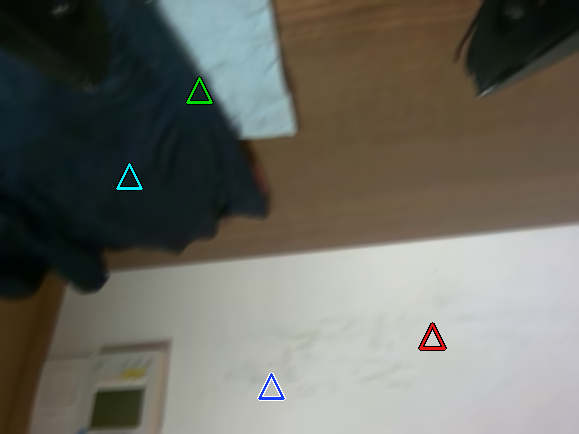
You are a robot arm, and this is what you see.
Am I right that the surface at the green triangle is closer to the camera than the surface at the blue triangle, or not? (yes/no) yes
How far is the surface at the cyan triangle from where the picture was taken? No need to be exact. 372 millimeters
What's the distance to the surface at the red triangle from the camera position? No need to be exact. 551 millimeters
